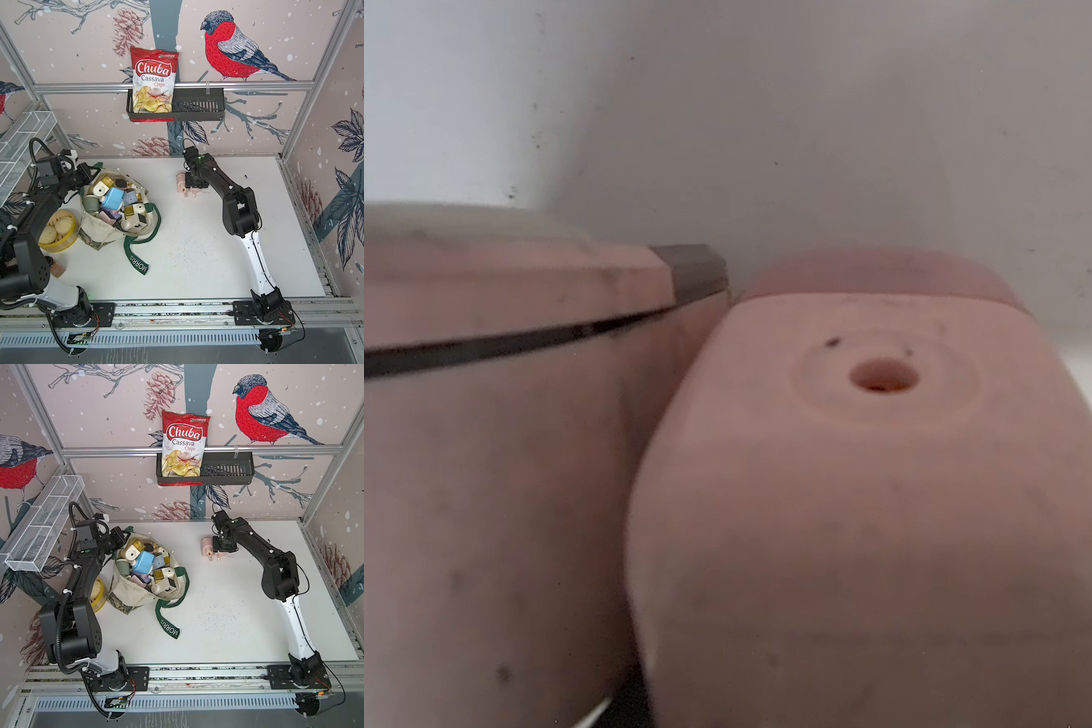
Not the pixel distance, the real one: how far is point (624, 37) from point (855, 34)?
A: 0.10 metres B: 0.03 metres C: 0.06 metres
C
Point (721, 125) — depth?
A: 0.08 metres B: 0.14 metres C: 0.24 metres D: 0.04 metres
B
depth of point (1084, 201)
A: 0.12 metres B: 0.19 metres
A
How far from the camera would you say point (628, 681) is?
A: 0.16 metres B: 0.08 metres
B
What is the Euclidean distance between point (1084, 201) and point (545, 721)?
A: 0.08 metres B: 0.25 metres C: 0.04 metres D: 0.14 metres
D
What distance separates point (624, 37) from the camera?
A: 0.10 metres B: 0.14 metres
B
